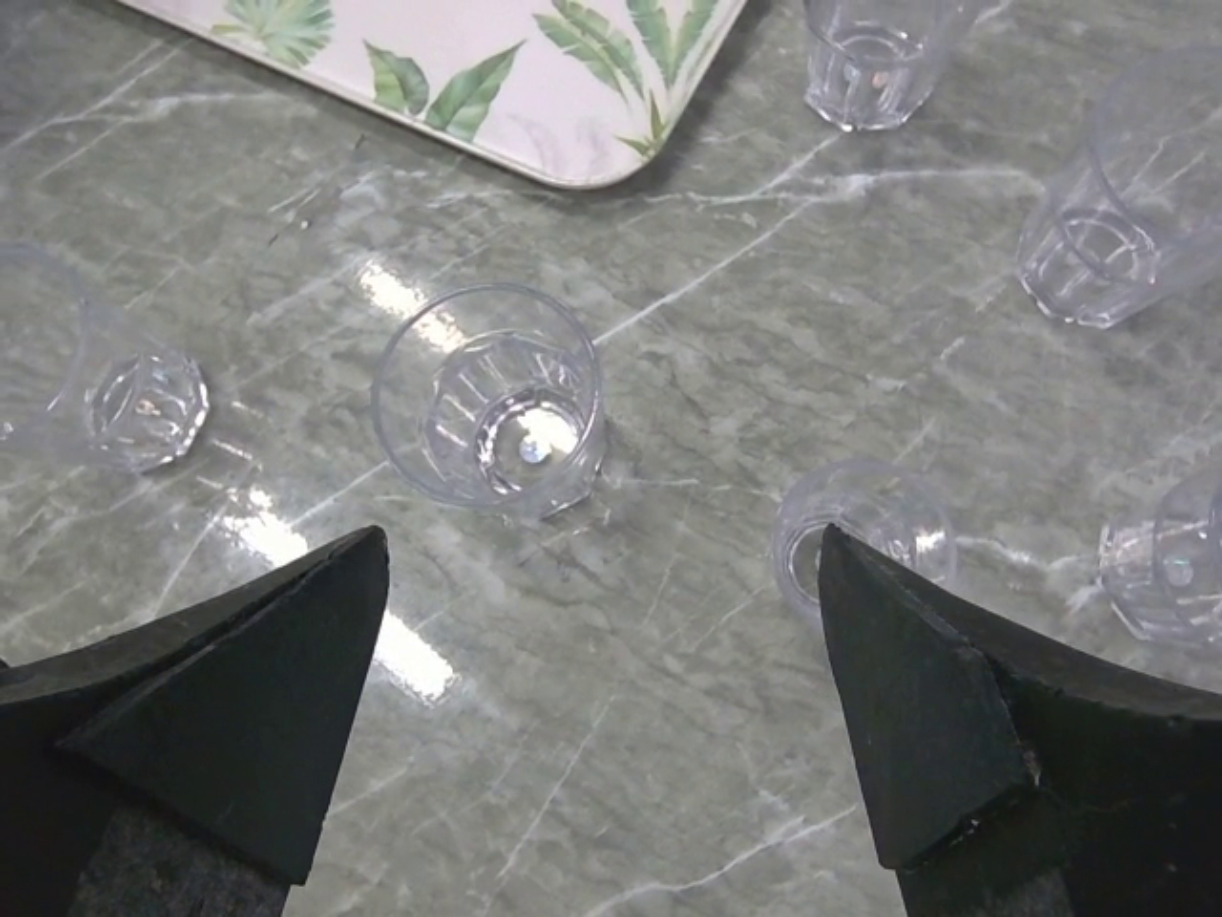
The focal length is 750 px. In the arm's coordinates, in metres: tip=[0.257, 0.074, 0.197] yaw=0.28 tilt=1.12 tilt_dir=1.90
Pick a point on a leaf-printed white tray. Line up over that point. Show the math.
Leaf-printed white tray: pixel (562, 90)
Spot straight below the gripper: (657, 601)
Offset right in the image: about -0.048 m
Offset up in the image: about 0.261 m
Image right, in the arm's axes = (cos(yaw), sin(yaw)) = (cos(0.28), sin(0.28)) = (0.961, 0.276)
Image up, in the arm's axes = (-sin(yaw), cos(yaw)) = (-0.276, 0.961)
Move = offset right * image right + offset up * image up = -0.048 * (0.961, 0.276) + 0.261 * (-0.276, 0.961) = (-0.118, 0.238) m
Target = tip + move = (0.257, 0.074) + (-0.118, 0.238) = (0.139, 0.312) m
Distance to move = sqrt((-0.118)^2 + 0.238^2) = 0.266 m
Already lined up (within 0.02 m)? 0.266 >= 0.02, so no
